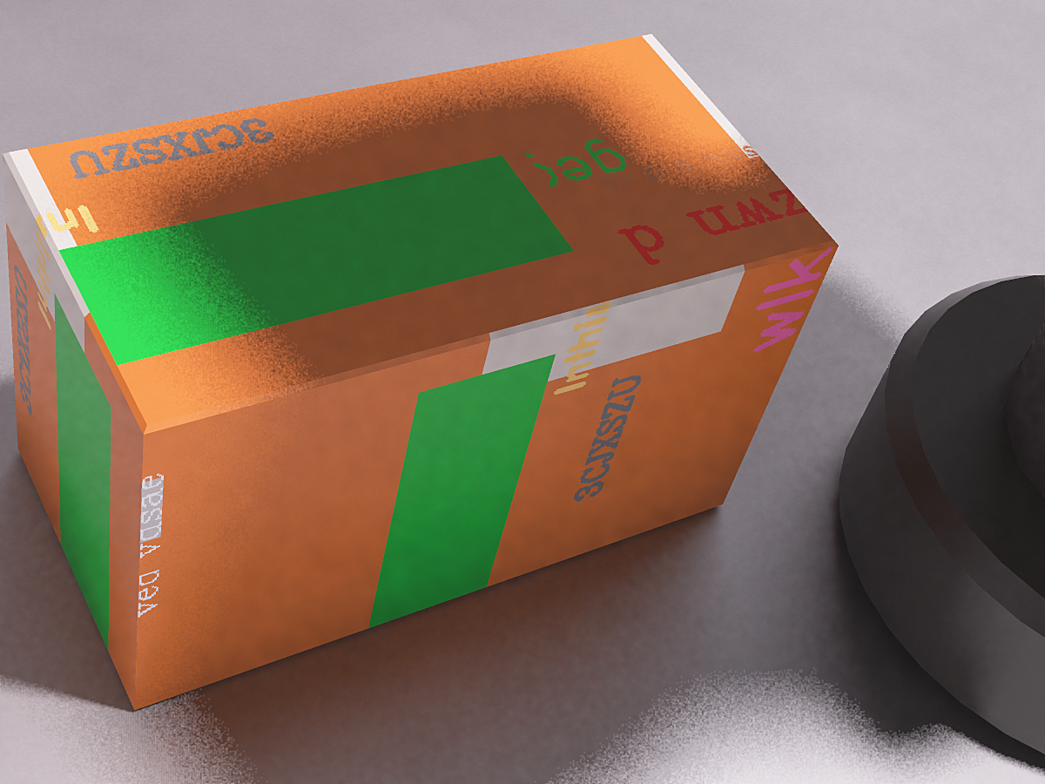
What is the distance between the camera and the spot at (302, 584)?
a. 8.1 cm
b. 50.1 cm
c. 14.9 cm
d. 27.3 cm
d.
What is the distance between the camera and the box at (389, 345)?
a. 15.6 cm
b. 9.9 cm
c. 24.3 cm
c.
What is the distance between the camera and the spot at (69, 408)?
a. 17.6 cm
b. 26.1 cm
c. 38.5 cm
b.
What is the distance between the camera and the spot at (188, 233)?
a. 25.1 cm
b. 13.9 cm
a.
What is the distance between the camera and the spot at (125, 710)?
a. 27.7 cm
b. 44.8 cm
a.
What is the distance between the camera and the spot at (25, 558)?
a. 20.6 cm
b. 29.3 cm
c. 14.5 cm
b.
